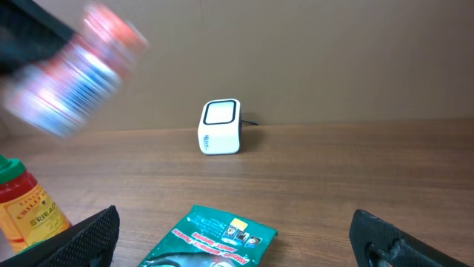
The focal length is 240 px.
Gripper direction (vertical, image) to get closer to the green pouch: down.
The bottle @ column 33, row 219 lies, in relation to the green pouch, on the left side of it in the image.
